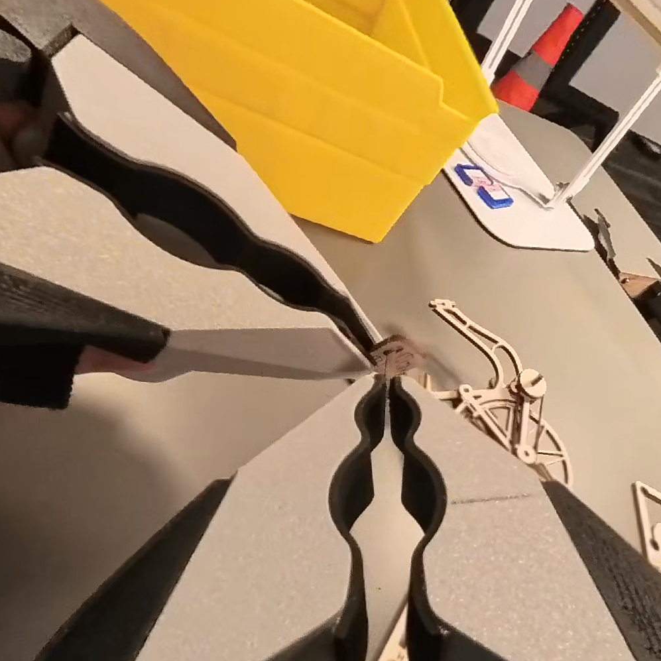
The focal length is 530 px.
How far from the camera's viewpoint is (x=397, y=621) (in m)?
0.182

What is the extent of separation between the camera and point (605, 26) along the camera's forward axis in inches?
65.02

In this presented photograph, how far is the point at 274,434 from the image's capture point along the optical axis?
0.221 metres

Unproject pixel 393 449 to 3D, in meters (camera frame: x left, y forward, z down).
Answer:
(-0.031, 0.243, 0.059)

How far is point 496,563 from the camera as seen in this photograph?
0.236ft

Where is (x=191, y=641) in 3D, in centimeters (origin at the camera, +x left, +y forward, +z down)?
(1.8, 6.5, 4.1)

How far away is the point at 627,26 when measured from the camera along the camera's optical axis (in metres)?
3.441

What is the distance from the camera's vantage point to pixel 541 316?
1.270 ft

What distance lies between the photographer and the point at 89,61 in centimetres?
13.9

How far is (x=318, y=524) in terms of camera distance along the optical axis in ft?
0.272

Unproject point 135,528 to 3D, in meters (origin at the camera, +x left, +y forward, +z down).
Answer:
(0.063, 0.175, 0.067)

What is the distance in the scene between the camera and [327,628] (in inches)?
2.53
